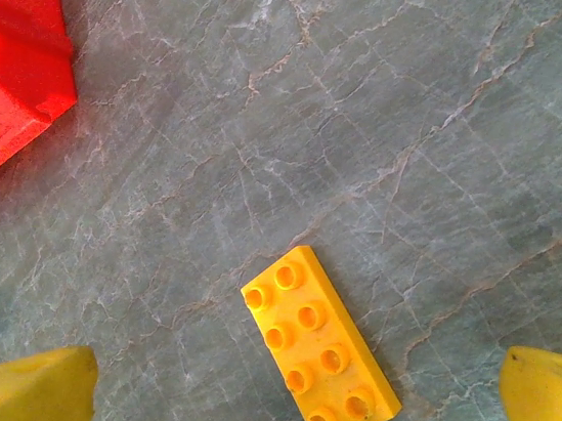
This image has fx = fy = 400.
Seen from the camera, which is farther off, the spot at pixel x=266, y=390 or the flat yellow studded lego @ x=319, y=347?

spot at pixel x=266, y=390

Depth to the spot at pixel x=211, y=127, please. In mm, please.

183

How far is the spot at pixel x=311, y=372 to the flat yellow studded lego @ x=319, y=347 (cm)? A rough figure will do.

1

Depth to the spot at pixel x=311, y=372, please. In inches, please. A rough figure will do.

5

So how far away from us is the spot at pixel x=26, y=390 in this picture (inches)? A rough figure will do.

3

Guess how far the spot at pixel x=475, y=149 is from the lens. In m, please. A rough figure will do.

0.12

